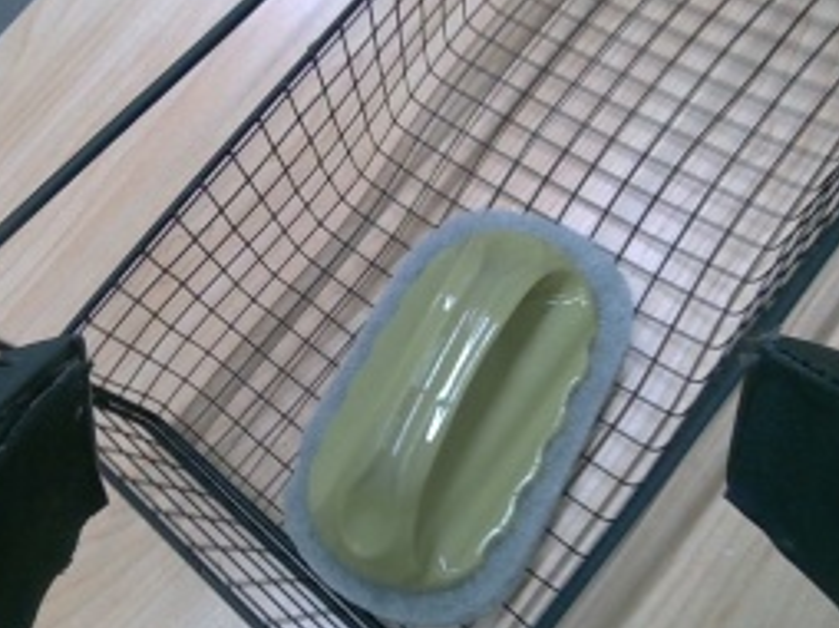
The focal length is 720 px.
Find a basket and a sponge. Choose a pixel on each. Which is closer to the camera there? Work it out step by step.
Basket: pixel (672, 87), depth ≈ 26.3 cm
Sponge: pixel (454, 421), depth ≈ 20.2 cm
Comparison: 20.2 < 26.3
Closer to the camera: sponge
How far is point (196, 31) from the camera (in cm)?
33.6
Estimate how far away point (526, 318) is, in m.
0.209
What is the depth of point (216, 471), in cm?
25.4
